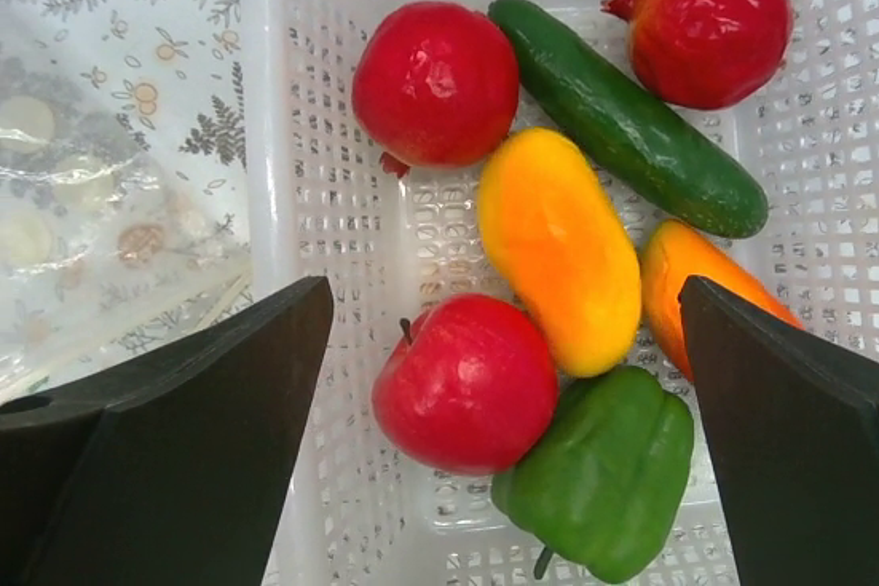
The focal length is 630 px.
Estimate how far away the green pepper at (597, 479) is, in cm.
26.5
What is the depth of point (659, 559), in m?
0.317
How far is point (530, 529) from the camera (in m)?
0.259
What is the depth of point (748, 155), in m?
0.332
